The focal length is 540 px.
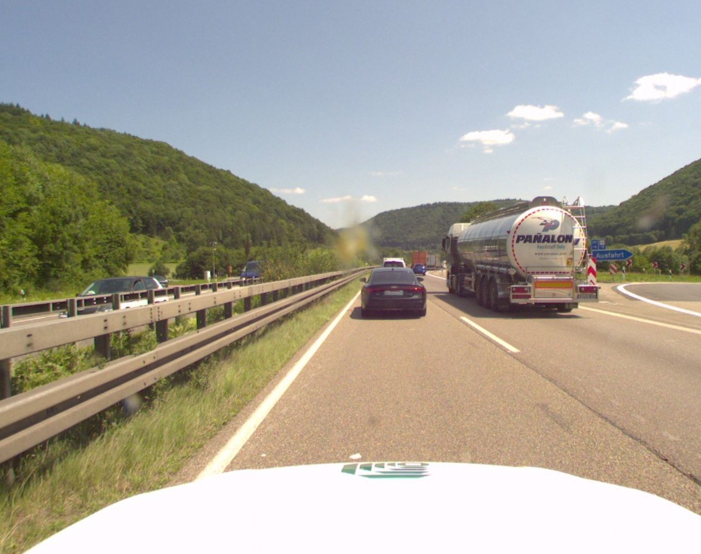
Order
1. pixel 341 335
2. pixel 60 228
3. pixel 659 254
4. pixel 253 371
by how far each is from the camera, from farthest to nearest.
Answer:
pixel 659 254
pixel 60 228
pixel 341 335
pixel 253 371

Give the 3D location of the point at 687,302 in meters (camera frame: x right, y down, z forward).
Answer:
(12.17, 0.90, 18.75)

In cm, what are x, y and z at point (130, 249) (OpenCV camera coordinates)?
(-2108, -269, 5354)

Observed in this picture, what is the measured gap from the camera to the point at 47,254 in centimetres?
3960

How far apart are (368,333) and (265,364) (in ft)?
13.9

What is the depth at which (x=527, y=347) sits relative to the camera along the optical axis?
9.24m

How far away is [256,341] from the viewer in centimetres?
947

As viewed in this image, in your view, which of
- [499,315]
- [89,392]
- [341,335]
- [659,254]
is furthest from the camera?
[659,254]

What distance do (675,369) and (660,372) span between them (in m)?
0.39

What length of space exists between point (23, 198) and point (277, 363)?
36.1 meters

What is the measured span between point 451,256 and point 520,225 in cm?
1270

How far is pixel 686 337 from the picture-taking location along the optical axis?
9995 millimetres

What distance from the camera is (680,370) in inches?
280

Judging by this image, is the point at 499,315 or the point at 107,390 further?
the point at 499,315

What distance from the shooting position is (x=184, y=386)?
5956 mm

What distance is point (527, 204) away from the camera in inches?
570

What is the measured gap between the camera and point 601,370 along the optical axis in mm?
7220

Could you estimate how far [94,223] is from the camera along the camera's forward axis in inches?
1862

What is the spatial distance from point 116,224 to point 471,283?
1592 inches

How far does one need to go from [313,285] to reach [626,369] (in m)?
13.0

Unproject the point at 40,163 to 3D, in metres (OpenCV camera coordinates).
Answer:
(-26.54, -9.74, 47.71)

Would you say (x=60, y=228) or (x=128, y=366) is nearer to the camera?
(x=128, y=366)

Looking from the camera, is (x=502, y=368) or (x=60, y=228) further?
(x=60, y=228)
